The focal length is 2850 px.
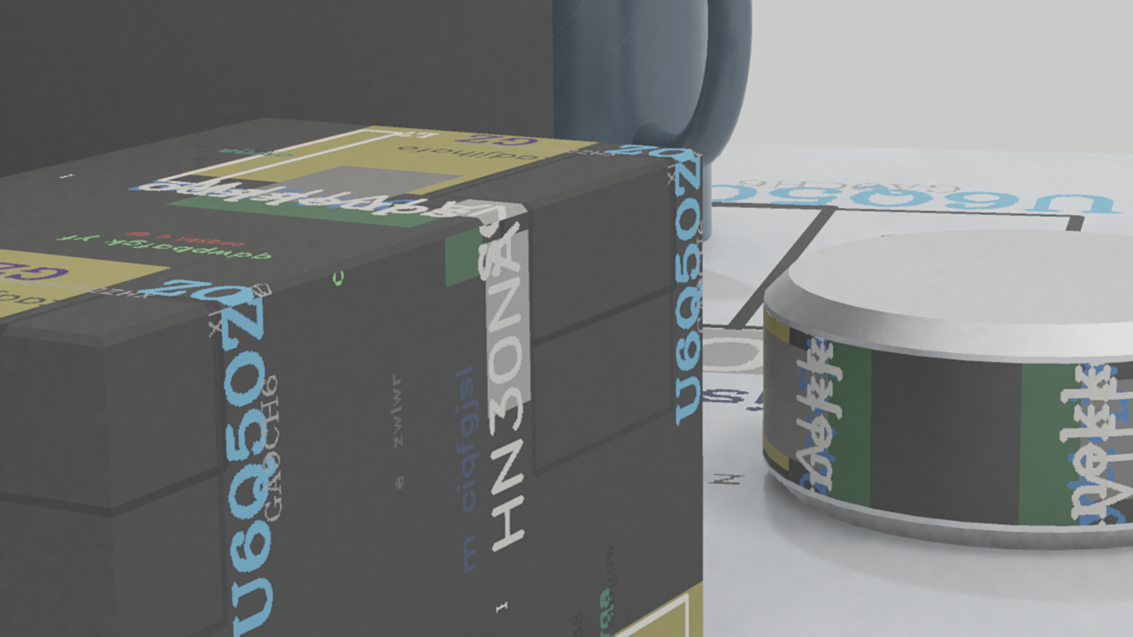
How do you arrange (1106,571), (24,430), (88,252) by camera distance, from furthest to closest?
(1106,571) > (88,252) > (24,430)

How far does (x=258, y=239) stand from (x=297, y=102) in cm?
20.6

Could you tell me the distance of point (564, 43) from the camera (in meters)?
0.645

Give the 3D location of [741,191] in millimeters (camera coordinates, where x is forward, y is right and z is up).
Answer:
(743, 46, 33)

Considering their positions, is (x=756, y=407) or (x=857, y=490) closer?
(x=857, y=490)

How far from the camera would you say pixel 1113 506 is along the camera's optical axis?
0.425 meters

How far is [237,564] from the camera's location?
0.277 metres

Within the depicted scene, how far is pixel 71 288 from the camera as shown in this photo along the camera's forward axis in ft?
0.908

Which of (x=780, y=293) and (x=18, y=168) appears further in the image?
(x=780, y=293)

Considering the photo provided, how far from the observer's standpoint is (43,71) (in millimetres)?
428

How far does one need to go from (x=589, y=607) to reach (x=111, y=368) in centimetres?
10.1

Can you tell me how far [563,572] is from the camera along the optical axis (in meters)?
0.335

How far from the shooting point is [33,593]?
0.265m

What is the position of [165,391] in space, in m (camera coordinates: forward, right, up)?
(0.264, -0.037, -0.007)

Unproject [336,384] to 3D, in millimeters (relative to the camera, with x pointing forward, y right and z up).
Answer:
(289, -23, -7)

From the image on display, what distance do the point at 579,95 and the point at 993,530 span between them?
24.3 centimetres

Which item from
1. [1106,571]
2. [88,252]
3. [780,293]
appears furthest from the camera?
[780,293]

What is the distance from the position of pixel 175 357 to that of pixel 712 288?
36.4 centimetres

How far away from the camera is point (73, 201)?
32.5 cm

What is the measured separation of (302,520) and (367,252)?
2.9 centimetres

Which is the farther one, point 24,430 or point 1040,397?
point 1040,397

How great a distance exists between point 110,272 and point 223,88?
198 mm

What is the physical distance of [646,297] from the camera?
1.140 feet
